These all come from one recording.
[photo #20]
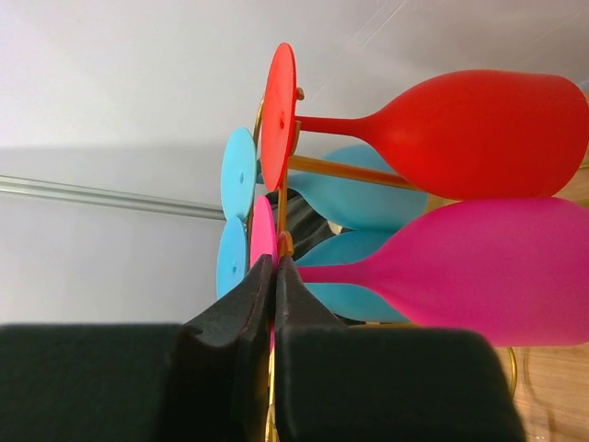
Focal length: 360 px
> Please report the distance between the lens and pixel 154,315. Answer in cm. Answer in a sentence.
It's about 81.3 cm away.
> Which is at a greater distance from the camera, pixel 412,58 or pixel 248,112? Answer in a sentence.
That would be pixel 248,112.
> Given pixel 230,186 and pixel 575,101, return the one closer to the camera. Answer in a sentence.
Pixel 575,101 sits closer.
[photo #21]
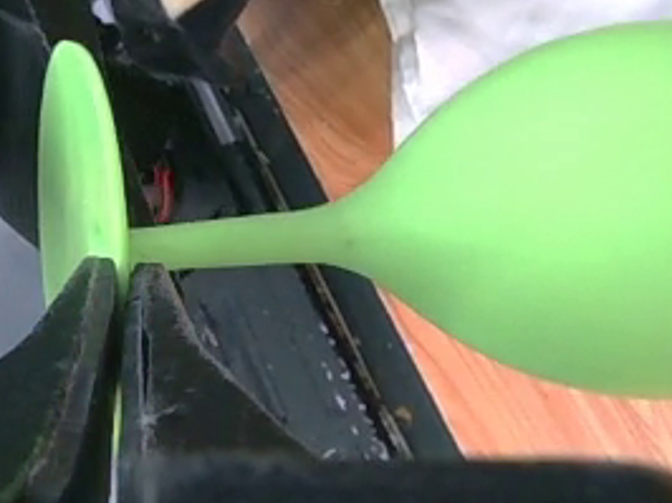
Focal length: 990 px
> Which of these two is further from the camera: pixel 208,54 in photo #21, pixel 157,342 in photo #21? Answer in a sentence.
The more distant is pixel 208,54 in photo #21.
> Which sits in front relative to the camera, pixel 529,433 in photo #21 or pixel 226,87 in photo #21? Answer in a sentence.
The nearer one is pixel 529,433 in photo #21.
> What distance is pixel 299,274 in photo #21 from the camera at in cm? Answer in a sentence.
It's roughly 50.9 cm from the lens.
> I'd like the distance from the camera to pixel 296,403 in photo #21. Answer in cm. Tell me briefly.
Somewhere near 48.7 cm.
